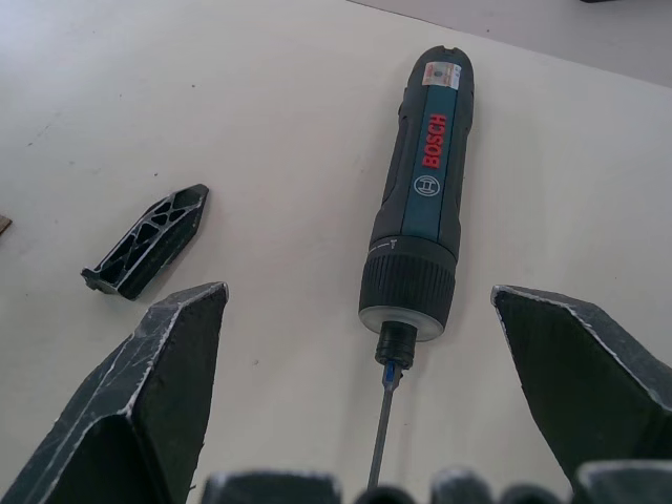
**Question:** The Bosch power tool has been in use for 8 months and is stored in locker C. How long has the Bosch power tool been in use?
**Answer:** 8 months

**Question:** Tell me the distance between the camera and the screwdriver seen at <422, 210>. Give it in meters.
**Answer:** Approx. 0.168 m.

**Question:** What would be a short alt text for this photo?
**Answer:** Bosch screwdriver on a white table

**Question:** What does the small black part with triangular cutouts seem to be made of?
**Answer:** Plastic

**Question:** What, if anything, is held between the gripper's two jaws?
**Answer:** Nothing

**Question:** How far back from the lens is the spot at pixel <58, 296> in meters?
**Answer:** Approx. 0.197 m.

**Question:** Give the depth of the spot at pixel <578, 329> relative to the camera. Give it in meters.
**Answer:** Approx. 0.072 m.

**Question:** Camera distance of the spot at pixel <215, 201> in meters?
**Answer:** Approx. 0.215 m.

